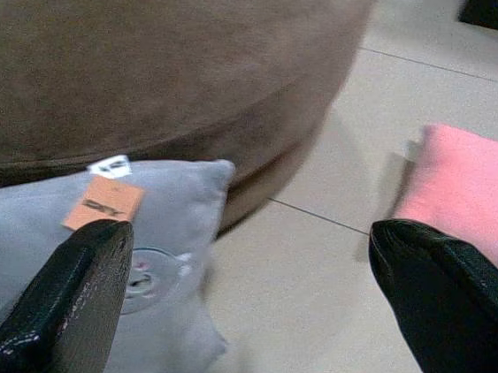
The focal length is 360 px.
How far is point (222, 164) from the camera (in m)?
0.298
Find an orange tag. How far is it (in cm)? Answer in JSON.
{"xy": [111, 200], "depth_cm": 26.9}
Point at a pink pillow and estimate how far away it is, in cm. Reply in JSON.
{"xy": [457, 189], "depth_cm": 57.2}
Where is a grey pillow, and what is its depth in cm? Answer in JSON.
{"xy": [1, 233], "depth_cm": 26.1}
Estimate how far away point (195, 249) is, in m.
0.317
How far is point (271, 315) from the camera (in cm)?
57.1
